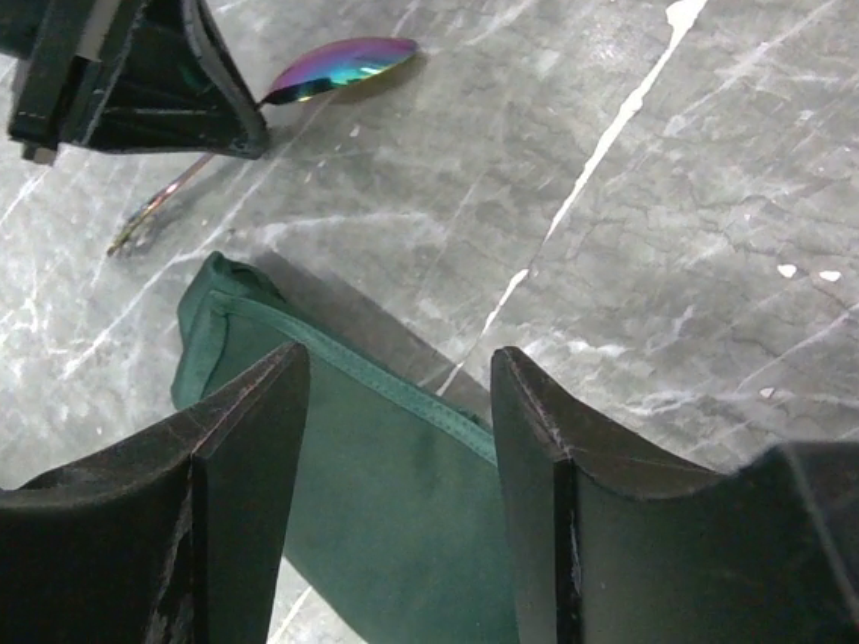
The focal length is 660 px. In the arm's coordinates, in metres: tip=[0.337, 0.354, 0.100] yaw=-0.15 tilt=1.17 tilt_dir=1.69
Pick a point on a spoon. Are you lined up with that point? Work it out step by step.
Spoon: pixel (348, 61)
Where the gripper would land if lowered straight down: (547, 380)
Offset right in the picture ≈ -0.068 m
Offset up in the picture ≈ 0.128 m
Picture right, in the arm's axes = (cos(yaw), sin(yaw)) = (cos(-0.15), sin(-0.15)) = (0.989, -0.149)
Picture up, in the arm's axes = (-sin(yaw), cos(yaw)) = (0.149, 0.989)
Move = offset right × picture right + offset up × picture up = -0.068 × (0.989, -0.149) + 0.128 × (0.149, 0.989) = (-0.048, 0.137) m
New position = tip + move = (0.337, 0.354) + (-0.048, 0.137) = (0.289, 0.491) m
Length of the move = √((-0.048)² + 0.137²) = 0.145 m
Lined up (within 0.02 m)? 0.145 ≥ 0.02, so no
